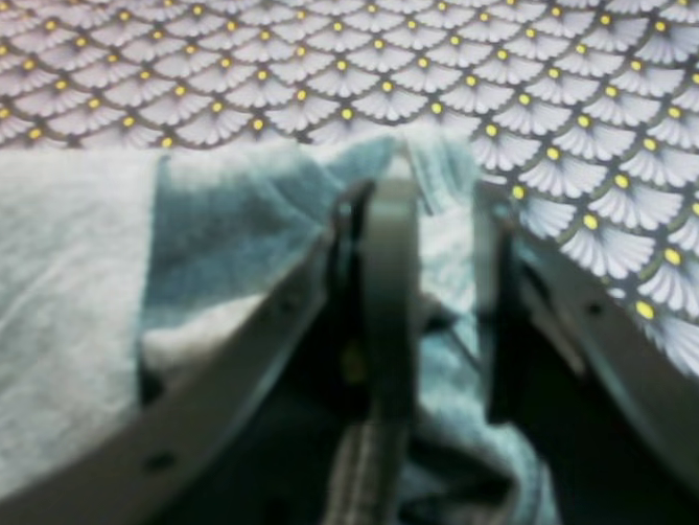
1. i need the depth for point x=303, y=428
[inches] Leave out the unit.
3.2
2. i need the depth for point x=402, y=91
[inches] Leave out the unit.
10.1
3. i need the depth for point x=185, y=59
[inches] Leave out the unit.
11.8
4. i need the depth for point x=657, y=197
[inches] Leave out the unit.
7.5
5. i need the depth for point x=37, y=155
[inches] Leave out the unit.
7.2
